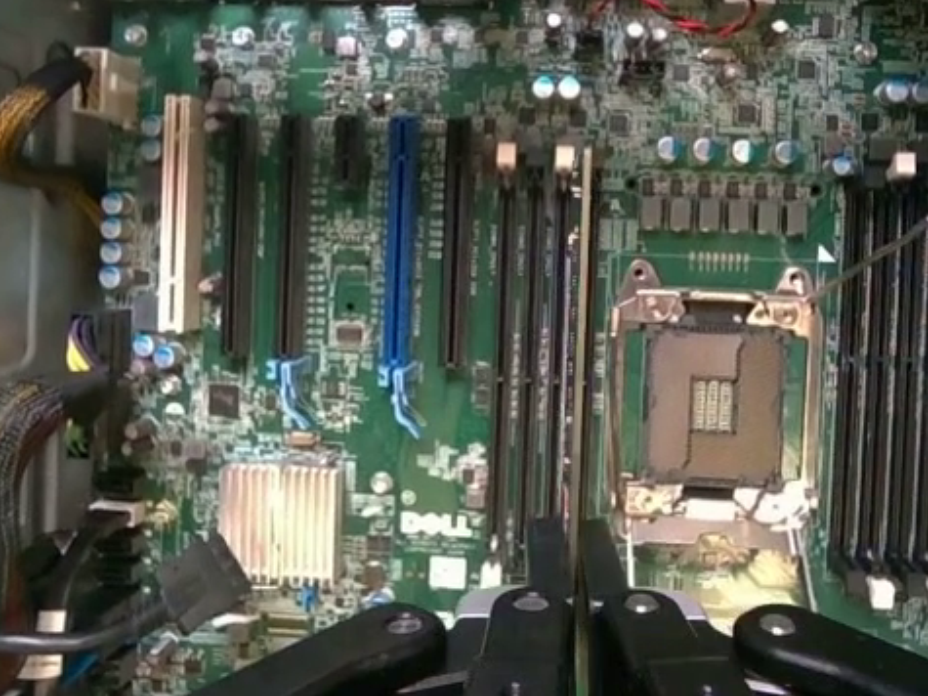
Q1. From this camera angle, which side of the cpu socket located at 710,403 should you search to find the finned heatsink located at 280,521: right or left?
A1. Left

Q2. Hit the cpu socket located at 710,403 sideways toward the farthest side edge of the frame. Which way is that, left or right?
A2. Left

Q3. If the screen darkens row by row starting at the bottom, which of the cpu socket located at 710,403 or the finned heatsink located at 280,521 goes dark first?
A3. The finned heatsink

